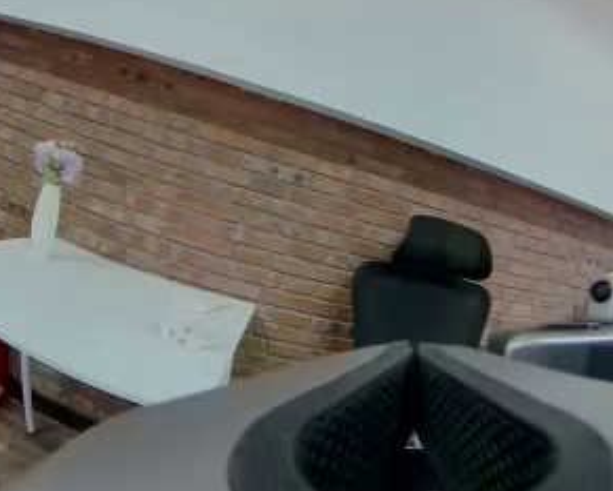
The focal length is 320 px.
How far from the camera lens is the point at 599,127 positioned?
921 mm

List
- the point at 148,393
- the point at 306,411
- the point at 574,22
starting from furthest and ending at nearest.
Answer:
the point at 574,22 > the point at 148,393 > the point at 306,411

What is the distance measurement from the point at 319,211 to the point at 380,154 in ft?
0.974

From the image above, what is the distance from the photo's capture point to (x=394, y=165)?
1.086 meters

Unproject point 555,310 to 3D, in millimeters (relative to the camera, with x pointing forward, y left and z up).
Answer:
(1159, -1088, -350)

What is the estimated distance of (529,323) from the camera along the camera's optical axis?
1163mm

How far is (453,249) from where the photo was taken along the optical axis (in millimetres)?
935

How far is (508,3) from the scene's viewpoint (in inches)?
34.06

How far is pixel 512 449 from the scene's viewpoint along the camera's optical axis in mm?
60

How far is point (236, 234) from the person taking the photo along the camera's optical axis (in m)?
1.117

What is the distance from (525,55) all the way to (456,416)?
137.6 centimetres

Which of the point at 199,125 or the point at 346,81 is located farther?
the point at 199,125

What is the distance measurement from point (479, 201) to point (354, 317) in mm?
652

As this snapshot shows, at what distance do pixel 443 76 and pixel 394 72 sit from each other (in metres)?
0.179

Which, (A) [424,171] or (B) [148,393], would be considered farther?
(A) [424,171]

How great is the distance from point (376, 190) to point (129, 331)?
839mm

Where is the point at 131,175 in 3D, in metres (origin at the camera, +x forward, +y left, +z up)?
(1.098, 0.614, 0.217)

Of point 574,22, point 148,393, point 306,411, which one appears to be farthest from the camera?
point 574,22

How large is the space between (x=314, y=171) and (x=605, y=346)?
1034mm

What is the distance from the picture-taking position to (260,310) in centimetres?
114.8

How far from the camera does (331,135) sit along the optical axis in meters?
1.073

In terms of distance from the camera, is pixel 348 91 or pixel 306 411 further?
pixel 348 91

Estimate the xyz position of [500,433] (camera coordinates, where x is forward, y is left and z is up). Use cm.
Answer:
(6.5, -4.4, -4.9)
